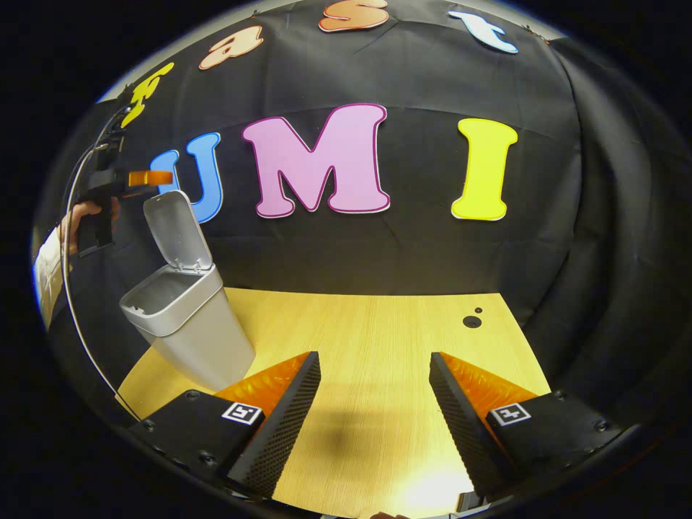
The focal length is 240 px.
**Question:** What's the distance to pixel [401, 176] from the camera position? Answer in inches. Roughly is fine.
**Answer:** approx. 16 in

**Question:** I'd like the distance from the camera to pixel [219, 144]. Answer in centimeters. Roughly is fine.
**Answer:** approx. 43 cm

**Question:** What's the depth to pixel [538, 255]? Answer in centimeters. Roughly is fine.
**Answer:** approx. 42 cm

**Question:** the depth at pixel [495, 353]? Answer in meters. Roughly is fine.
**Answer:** approx. 0.35 m

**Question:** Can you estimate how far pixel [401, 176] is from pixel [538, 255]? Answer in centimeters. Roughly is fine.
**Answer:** approx. 40 cm

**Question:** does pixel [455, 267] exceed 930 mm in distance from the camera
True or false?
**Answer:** false

